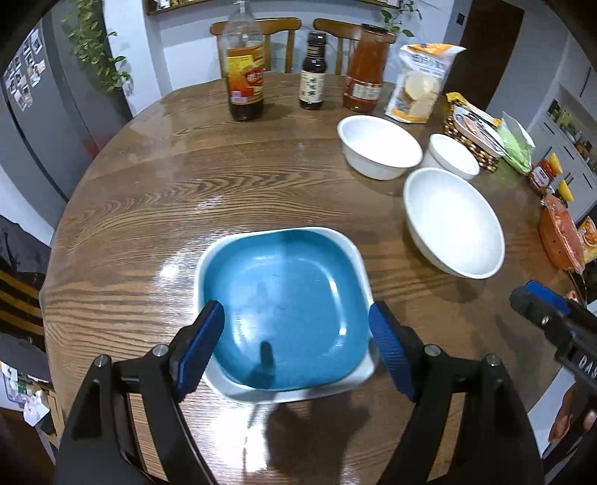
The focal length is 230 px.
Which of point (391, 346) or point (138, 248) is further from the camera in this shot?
point (138, 248)

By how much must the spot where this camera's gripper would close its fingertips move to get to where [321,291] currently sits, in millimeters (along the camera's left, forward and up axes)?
(-20, 68, -8)

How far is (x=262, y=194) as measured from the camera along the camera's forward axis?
10.58 inches

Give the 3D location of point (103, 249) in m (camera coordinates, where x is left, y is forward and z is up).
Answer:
(0.257, 0.218, -0.007)

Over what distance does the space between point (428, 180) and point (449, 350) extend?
0.196m

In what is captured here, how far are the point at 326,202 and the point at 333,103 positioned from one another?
279mm

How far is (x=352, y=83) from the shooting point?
0.339 m

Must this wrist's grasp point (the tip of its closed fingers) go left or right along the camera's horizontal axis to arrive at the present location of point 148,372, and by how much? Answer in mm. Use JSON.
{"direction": "left", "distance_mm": 53}

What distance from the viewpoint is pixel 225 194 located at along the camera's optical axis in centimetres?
26.7

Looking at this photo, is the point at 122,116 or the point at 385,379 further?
the point at 122,116

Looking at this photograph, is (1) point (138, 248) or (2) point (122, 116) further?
(2) point (122, 116)

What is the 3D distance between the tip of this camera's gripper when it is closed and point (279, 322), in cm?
6.8

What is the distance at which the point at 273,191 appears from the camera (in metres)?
0.273

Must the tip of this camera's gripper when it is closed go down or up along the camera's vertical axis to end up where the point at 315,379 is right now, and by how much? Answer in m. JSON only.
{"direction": "down", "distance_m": 0.068}

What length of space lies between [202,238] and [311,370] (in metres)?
0.173

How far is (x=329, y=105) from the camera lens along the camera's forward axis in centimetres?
39.7

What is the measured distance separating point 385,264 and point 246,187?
18.8 cm

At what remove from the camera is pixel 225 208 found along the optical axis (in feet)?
0.839

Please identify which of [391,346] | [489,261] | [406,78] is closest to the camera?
[391,346]

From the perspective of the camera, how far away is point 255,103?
324mm

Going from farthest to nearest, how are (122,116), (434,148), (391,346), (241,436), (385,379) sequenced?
1. (122,116)
2. (434,148)
3. (385,379)
4. (241,436)
5. (391,346)

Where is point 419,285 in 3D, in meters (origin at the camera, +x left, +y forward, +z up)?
(-0.130, 0.221, -0.045)

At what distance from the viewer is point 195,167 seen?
0.291 m

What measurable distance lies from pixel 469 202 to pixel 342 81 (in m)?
0.458

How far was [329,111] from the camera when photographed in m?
0.382

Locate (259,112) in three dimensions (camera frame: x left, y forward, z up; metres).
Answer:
(0.071, 0.349, 0.229)

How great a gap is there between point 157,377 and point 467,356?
0.276 metres
